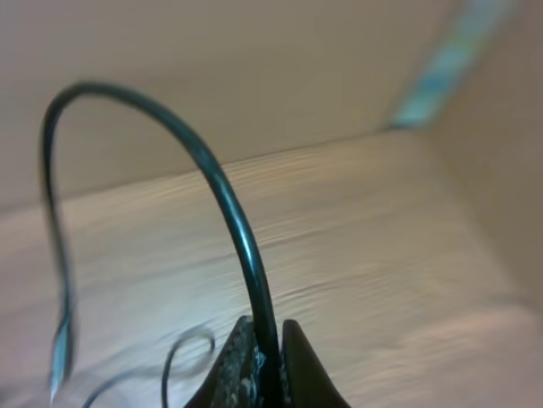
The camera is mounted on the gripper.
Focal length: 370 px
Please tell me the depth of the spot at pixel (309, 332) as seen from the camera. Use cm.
53.4 cm
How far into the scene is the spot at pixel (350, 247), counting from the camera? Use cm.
61.2 cm
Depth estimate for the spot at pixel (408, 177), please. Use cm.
70.5 cm
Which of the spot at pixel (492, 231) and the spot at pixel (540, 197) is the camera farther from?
the spot at pixel (492, 231)
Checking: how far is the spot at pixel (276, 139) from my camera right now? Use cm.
67.3 cm
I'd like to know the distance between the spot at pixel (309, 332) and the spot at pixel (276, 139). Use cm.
33.8 cm
